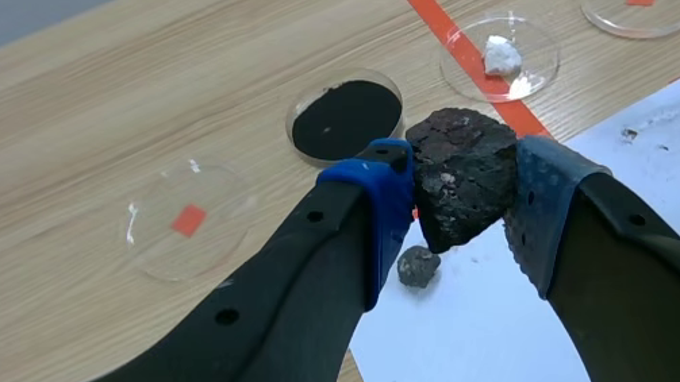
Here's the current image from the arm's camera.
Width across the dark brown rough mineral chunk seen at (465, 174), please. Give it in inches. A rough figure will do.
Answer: Probably around 1 in.
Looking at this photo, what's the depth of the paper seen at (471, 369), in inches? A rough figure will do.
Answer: I'd estimate 11 in.
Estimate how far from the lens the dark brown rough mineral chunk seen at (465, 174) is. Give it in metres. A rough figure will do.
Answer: Depth: 0.13 m.
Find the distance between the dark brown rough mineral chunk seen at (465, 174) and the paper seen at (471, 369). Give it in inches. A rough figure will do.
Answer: Best guess: 8 in.
